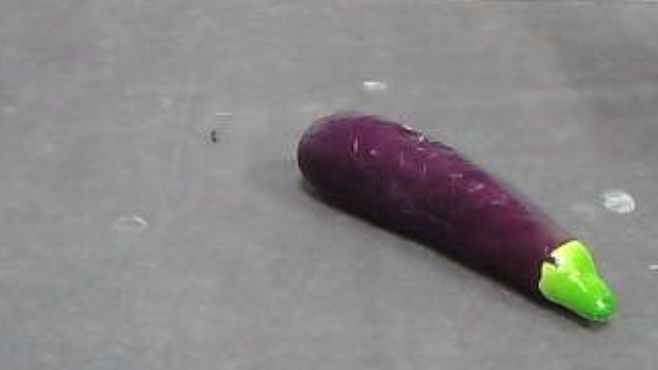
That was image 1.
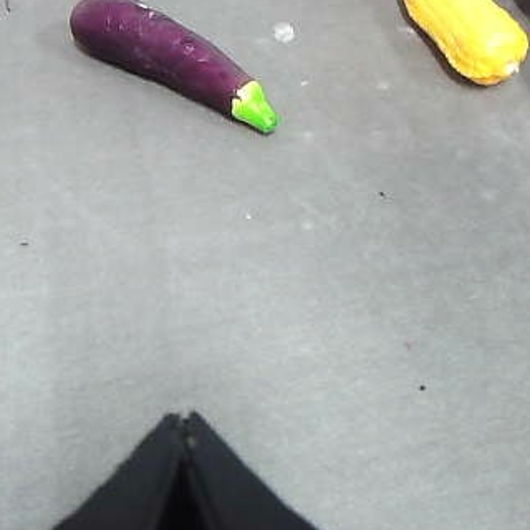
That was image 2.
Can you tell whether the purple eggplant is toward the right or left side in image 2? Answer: Left.
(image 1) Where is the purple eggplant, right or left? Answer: Right.
